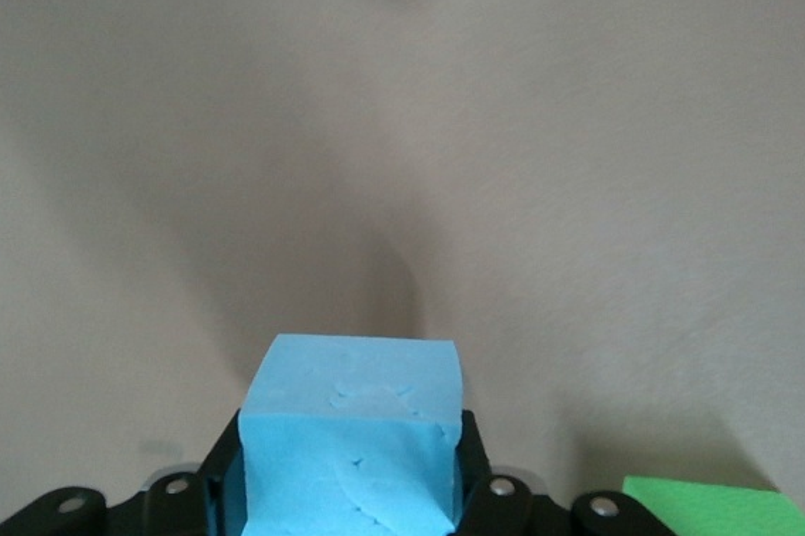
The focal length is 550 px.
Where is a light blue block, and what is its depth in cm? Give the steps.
Position in the image: (350, 421)
Edges: (245, 458), (454, 466)
Span in the image = √((454 - 245)² + (466 - 458)²) = 209 px
Real span ≈ 5.1 cm
Depth = focal length × real span / span in the image = 550 × 5.1 / 209 = 13.4 cm
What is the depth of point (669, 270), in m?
0.204
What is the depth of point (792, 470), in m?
0.212
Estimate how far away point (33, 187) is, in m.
0.225
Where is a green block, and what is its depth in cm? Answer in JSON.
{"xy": [754, 535], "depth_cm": 18.9}
